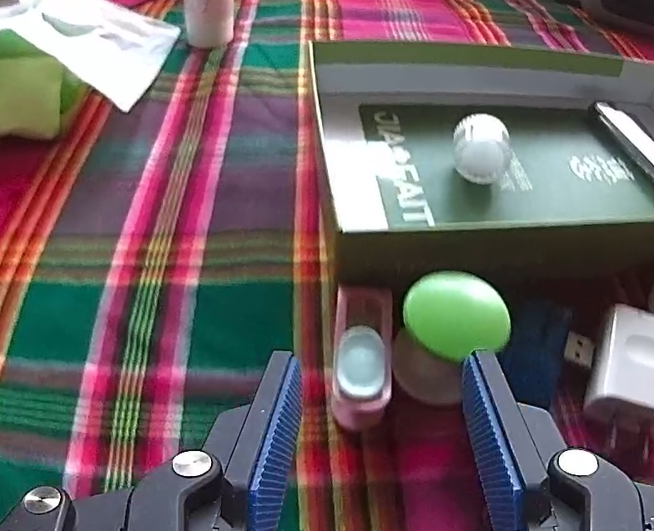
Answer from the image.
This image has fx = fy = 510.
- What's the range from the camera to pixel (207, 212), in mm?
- approx. 219 mm
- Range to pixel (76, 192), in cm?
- approx. 22.7 cm
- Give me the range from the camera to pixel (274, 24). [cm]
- approx. 34.4 cm
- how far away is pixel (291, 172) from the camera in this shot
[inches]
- approx. 9.3 in
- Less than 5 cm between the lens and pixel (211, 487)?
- no
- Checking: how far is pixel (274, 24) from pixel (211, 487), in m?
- approx. 0.341 m
